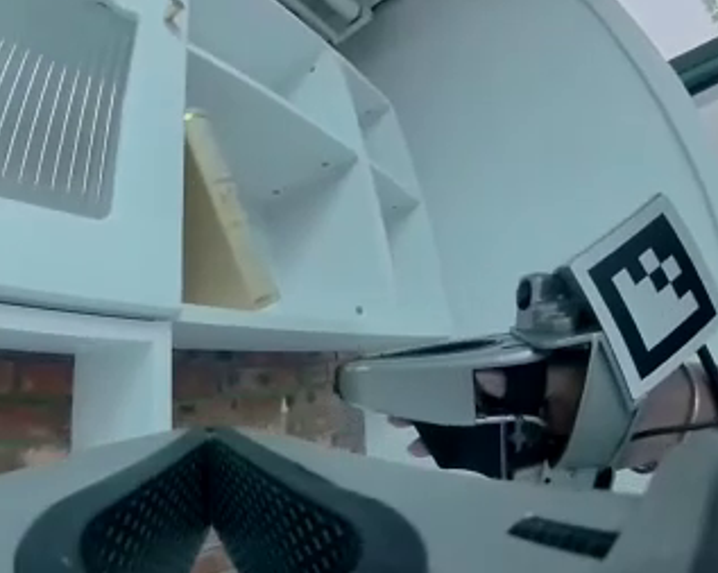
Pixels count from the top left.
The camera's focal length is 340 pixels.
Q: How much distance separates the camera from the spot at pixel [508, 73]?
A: 1137 mm.
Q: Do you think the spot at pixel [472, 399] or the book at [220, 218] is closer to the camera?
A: The spot at pixel [472, 399].
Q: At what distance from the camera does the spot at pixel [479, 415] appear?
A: 168 mm.
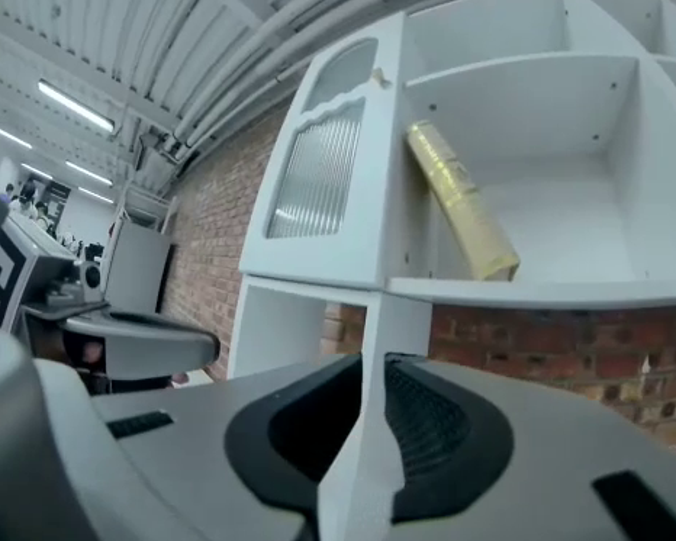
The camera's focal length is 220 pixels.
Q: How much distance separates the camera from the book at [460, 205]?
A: 199 mm.
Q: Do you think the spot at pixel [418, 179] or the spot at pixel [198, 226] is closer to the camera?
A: The spot at pixel [418, 179].
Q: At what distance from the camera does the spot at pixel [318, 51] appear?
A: 908 mm.
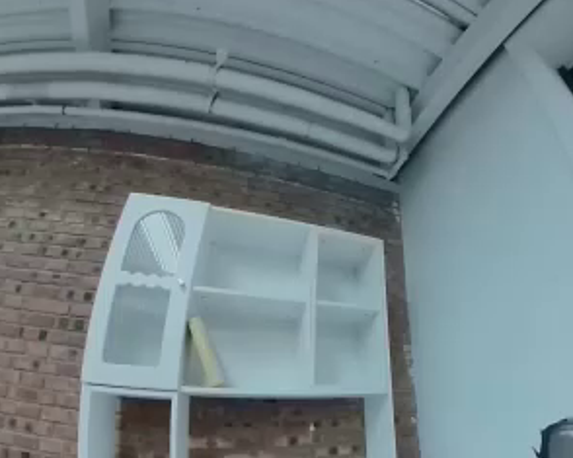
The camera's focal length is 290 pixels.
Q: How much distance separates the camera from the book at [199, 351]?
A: 908 mm.
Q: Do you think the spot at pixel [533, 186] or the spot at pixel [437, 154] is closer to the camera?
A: The spot at pixel [533, 186].
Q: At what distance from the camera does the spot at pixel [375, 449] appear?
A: 901 mm.
